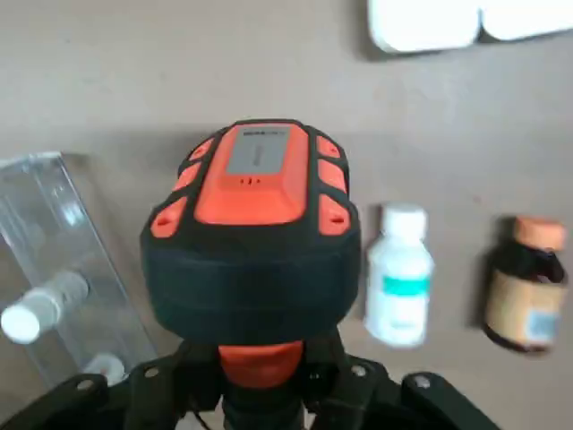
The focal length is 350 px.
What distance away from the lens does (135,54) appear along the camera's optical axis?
0.24m

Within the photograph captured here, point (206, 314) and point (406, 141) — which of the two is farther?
point (406, 141)

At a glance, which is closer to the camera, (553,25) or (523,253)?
(553,25)

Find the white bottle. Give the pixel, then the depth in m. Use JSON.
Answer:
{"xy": [400, 277], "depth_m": 0.240}

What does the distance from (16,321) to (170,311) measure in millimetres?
231

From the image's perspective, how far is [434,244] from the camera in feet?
0.91

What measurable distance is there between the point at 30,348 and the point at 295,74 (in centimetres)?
33.0

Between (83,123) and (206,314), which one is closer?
(206,314)

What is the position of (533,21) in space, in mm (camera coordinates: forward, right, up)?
(213, 151, 122)

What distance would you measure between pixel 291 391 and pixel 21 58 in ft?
0.93

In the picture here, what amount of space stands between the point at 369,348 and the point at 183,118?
24.5cm

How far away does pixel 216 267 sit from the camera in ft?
0.24

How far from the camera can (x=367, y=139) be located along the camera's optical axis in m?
0.25

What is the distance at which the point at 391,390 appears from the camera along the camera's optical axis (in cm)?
9.9

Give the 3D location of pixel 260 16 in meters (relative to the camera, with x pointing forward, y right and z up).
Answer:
(0.231, -0.020, 0.136)

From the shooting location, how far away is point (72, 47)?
238 millimetres

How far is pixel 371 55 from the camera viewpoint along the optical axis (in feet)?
0.78

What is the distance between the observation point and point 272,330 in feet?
0.26
